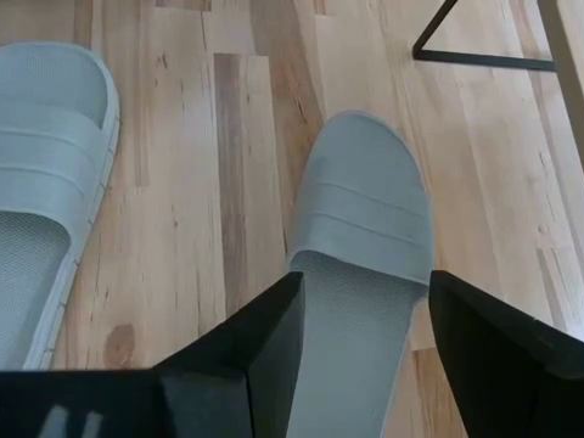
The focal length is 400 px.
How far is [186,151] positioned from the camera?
0.30 m

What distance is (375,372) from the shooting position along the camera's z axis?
0.25 m

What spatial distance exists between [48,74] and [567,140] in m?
0.44

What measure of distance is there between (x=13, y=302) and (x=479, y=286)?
319 millimetres

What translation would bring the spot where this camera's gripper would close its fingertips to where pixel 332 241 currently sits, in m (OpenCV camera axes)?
(0.003, -0.005, 0.129)

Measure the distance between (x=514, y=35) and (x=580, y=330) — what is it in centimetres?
30.2

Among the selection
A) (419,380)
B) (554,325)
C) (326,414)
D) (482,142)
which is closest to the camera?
(326,414)

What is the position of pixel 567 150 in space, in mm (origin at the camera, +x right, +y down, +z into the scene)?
(274, -69, 363)

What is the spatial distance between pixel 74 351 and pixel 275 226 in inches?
5.83

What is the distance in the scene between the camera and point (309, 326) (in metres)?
0.26

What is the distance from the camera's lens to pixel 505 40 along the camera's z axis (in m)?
0.39

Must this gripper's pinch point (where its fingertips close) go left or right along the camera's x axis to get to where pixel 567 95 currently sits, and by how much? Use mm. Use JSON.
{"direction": "right", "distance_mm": 126}

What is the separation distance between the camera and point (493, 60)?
1.234 ft

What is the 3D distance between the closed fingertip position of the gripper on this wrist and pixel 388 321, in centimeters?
16.7

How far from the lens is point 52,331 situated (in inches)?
9.52

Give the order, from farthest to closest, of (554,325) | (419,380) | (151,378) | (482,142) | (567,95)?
(482,142) > (554,325) > (419,380) > (567,95) > (151,378)

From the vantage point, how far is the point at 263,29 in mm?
340

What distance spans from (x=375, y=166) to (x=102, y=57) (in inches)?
8.63

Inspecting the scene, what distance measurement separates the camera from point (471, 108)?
356mm

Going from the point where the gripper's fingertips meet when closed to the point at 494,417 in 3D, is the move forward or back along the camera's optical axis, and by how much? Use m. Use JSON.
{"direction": "back", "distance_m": 0.039}

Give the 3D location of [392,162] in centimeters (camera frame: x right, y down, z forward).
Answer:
(7.5, -4.2, 28.8)

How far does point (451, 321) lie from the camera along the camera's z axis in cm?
8.5

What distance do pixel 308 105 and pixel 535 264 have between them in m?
0.24

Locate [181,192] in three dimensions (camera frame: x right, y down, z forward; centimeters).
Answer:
(-7.8, -1.9, 29.1)

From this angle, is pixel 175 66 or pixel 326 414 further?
pixel 175 66

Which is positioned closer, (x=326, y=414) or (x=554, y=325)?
(x=326, y=414)

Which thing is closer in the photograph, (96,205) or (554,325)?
(96,205)
